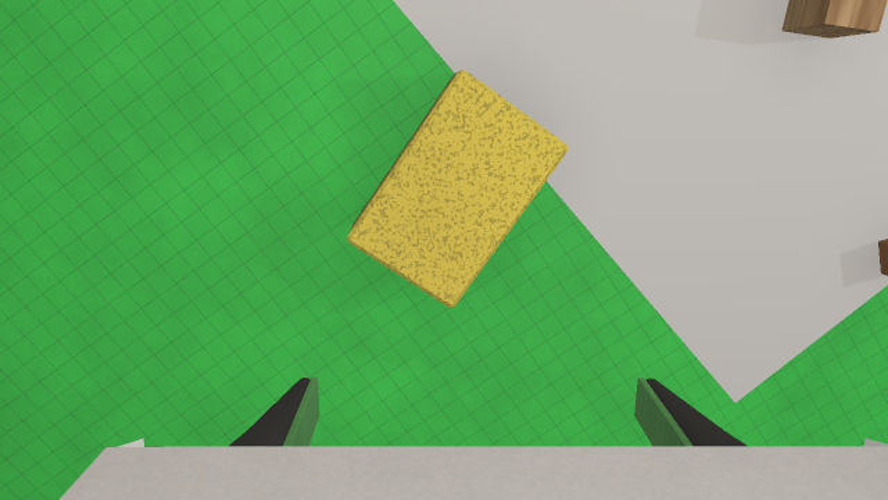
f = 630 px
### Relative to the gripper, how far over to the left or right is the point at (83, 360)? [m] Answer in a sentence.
For the fingers to line up with the point at (83, 360), the hand should shift 0.204 meters to the left.

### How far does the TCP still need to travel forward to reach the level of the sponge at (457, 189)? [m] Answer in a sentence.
Along where the gripper points, the separation between its tips and the sponge at (457, 189) is 0.172 meters.

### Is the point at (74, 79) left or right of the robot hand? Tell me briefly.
The point at (74, 79) is positioned to the gripper's left.

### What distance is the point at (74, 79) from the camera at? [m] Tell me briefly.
The scene depth at the point at (74, 79) is 0.312 meters.

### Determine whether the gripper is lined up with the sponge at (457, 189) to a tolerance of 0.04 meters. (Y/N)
Y.

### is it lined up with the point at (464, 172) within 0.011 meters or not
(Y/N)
N.

